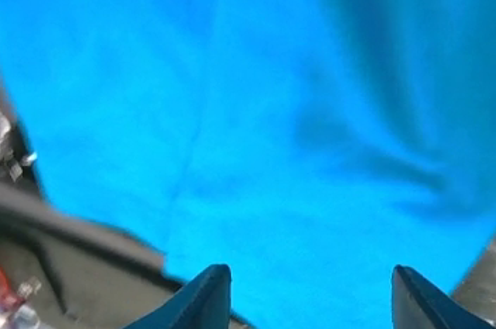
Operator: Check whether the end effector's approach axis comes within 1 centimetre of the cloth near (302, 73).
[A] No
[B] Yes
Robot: [A] No
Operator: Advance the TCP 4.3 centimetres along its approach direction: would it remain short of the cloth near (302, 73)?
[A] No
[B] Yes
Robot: [B] Yes
